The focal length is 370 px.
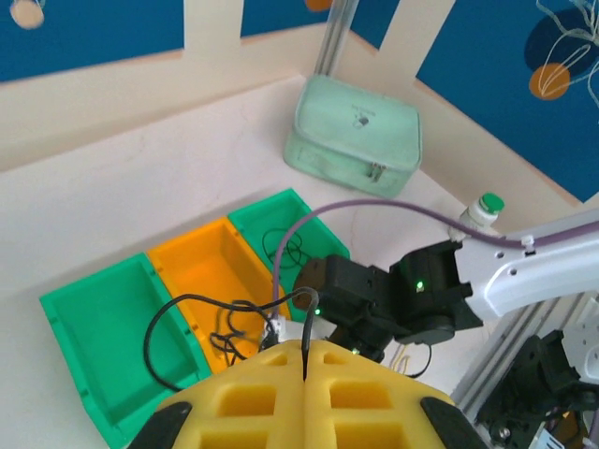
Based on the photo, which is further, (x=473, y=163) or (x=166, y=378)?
(x=473, y=163)

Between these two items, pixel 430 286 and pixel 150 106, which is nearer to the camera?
pixel 430 286

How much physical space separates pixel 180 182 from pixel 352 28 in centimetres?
56.6

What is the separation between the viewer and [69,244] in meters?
0.529

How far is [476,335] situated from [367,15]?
0.709 meters

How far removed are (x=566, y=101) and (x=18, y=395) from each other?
89.9 centimetres

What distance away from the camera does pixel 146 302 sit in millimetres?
499

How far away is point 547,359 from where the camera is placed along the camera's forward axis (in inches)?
18.65

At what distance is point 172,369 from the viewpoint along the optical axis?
0.459 meters

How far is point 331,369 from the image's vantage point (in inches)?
2.92

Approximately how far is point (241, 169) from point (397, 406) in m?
0.660

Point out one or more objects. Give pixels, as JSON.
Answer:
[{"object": "black cable", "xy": [306, 327]}]

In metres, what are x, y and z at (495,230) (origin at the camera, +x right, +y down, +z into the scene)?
(0.407, 0.014, 0.762)

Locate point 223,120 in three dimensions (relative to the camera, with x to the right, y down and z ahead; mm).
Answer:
(-160, -217, 768)

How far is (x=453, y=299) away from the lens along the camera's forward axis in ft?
1.035

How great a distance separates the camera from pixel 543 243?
292mm

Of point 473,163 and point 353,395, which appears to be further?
point 473,163

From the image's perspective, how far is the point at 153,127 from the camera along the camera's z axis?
2.322 feet
